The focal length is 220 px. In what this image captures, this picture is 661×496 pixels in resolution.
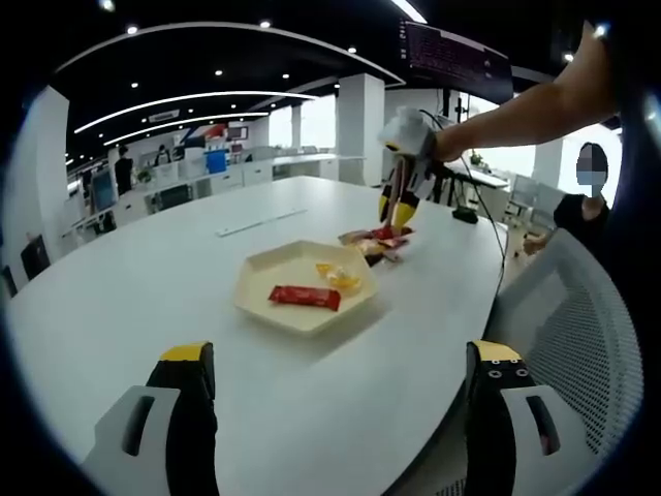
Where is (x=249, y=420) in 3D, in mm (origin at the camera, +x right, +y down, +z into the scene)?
(-82, 156, 144)

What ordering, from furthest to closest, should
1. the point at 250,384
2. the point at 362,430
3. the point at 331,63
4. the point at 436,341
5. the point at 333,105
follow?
1. the point at 333,105
2. the point at 331,63
3. the point at 436,341
4. the point at 250,384
5. the point at 362,430

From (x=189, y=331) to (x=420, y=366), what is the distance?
11.62 inches

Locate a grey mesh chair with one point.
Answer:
(577, 331)

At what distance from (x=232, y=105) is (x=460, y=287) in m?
7.212

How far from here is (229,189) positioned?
7.302 ft

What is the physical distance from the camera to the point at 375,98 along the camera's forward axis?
3.636 metres

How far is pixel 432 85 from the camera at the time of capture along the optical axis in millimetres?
3422

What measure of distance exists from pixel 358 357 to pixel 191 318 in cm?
23.8

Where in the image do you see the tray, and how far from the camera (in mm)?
[258, 295], 304 mm

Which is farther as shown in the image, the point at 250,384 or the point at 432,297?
the point at 432,297

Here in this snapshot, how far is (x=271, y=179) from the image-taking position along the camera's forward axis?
8.733 ft

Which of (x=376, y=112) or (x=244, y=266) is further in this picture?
(x=376, y=112)

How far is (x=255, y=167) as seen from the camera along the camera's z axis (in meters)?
2.437

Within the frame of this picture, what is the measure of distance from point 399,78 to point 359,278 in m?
4.966

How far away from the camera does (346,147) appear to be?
13.633 feet

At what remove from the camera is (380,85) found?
3.592 m

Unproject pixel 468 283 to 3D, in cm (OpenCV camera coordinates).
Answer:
(23.2, 5.8, 33.9)

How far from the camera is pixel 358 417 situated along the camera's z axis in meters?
0.155
